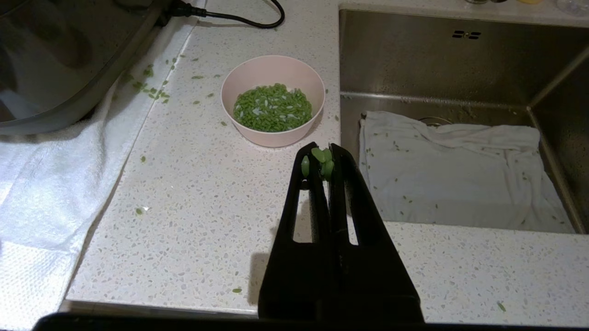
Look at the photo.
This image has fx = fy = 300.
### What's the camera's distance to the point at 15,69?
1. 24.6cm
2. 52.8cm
1

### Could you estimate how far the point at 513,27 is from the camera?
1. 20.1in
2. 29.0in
1

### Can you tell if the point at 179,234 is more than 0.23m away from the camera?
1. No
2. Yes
2

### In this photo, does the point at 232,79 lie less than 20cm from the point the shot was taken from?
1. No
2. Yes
1

